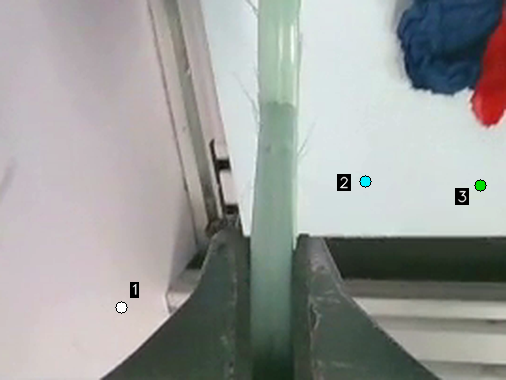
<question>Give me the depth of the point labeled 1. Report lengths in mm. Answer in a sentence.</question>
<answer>It's roughly 430 millimetres from the lens.</answer>
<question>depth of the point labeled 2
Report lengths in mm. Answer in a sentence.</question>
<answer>I'd say 401 millimetres.</answer>
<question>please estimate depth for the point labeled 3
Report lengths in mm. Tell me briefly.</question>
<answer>Estimated at 380 millimetres.</answer>
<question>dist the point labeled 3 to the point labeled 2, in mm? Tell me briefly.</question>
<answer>~61 millimetres</answer>
